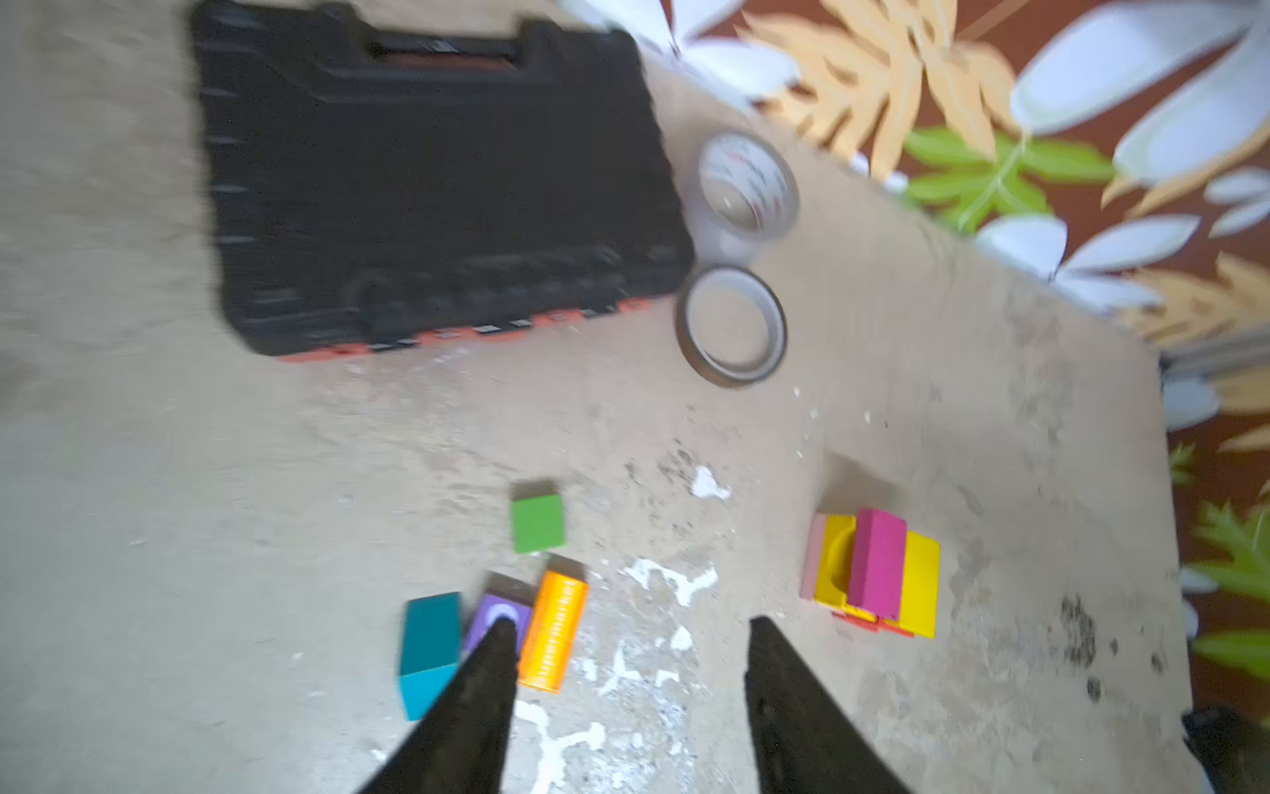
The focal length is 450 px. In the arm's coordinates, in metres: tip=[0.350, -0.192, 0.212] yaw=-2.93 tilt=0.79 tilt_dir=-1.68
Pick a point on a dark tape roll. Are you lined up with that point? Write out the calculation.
Dark tape roll: pixel (732, 322)
Where the gripper would land, going straight down: (528, 569)
Error right in the image ≈ 0.153 m
Error up in the image ≈ 0.173 m
Image right, in the arm's axes = (cos(yaw), sin(yaw)) = (cos(-2.93), sin(-2.93)) = (-0.978, -0.210)
Image up, in the arm's axes = (-sin(yaw), cos(yaw)) = (0.210, -0.978)
Move = error right × image right + error up × image up = 0.153 × (-0.978, -0.210) + 0.173 × (0.210, -0.978) = (-0.113, -0.201) m
New position = tip + move = (0.350, -0.192) + (-0.113, -0.201) = (0.237, -0.393) m
Distance to move = √((-0.113)² + (-0.201)²) = 0.231 m
Lined up (within 0.02 m)? 0.231 ≥ 0.02, so no
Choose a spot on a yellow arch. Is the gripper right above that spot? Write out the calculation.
Yellow arch: pixel (835, 560)
Where the gripper would land, going straight down: (528, 569)
Error right in the image ≈ 0.208 m
Error up in the image ≈ 0.001 m
Image right, in the arm's axes = (cos(yaw), sin(yaw)) = (cos(-2.93), sin(-2.93)) = (-0.978, -0.210)
Image up, in the arm's axes = (-sin(yaw), cos(yaw)) = (0.210, -0.978)
Move = error right × image right + error up × image up = 0.208 × (-0.978, -0.210) + 0.001 × (0.210, -0.978) = (-0.203, -0.045) m
New position = tip + move = (0.350, -0.192) + (-0.203, -0.045) = (0.147, -0.237) m
Distance to move = √((-0.203)² + (-0.045)²) = 0.208 m
Lined up (within 0.02 m)? 0.208 ≥ 0.02, so no
